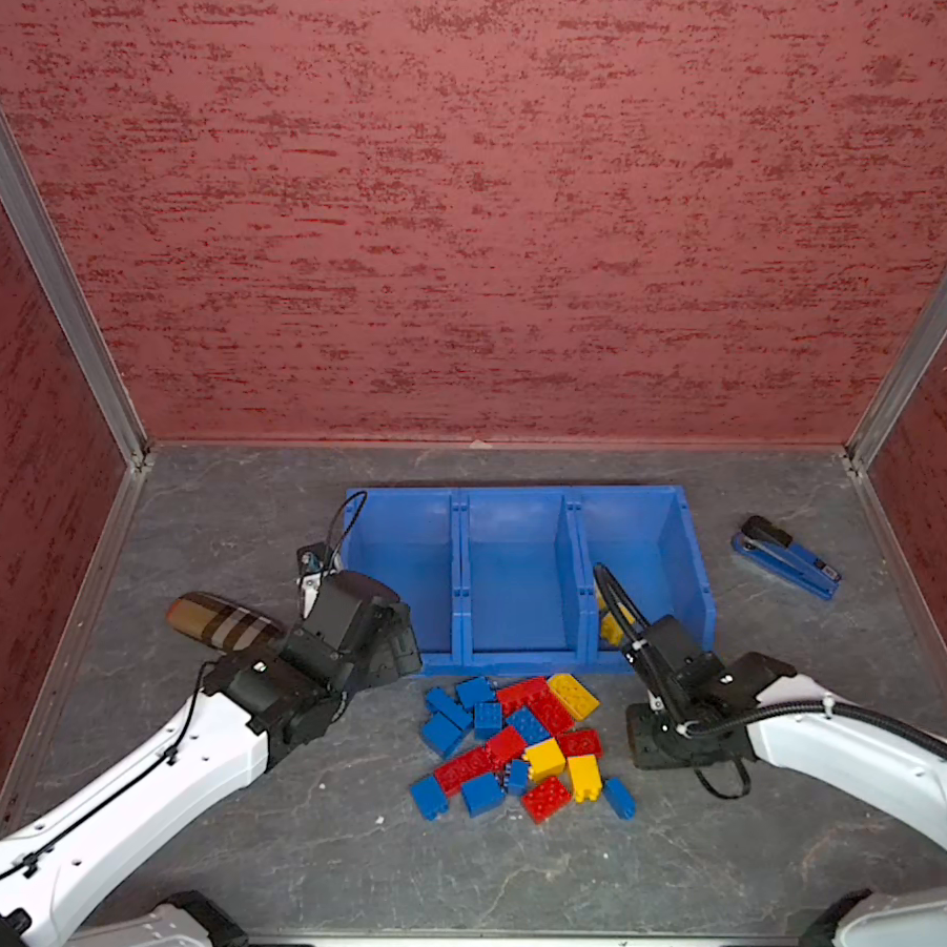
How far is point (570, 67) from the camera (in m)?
0.82
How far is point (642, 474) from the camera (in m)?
1.21
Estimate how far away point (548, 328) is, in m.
1.09
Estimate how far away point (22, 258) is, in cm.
97.3
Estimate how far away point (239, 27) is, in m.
0.79
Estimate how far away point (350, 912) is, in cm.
80.8
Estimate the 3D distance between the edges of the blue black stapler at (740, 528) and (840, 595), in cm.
16.0
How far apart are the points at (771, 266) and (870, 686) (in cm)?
56.5
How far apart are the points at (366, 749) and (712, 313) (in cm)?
74.7
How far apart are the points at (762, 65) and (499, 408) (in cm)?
56.4
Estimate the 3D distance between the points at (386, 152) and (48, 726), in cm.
83.3
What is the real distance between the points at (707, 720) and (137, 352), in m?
0.95
